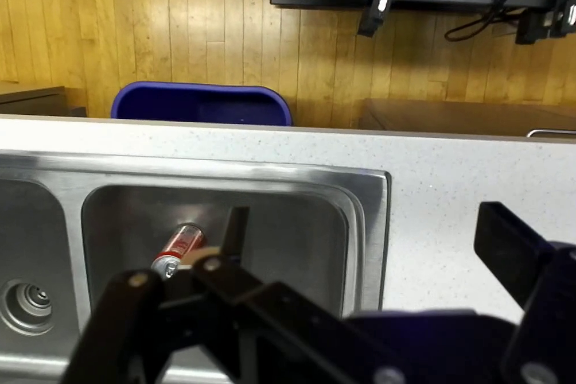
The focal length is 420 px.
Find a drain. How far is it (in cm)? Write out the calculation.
Location: (24, 302)
Edge pixels: (25, 282), (25, 334)
Apparent size = 334 − 282 = 52 px
True size ≈ 9.3 cm
Distance from the camera = focal length × true size ÷ apparent size = 420 × 9.3 ÷ 52 = 75.1 cm
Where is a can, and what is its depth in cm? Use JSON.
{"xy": [187, 238], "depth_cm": 68.2}
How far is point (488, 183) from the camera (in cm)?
52.2
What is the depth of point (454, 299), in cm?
56.6
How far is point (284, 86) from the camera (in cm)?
139.6
